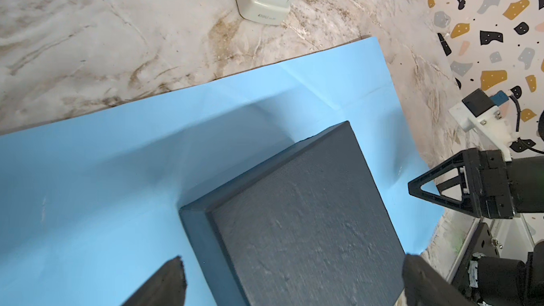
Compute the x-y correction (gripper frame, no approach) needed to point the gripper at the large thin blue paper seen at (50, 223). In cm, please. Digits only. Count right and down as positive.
[-14.1, 3.1]
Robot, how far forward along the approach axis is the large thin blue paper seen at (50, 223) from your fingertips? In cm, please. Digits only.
5.5
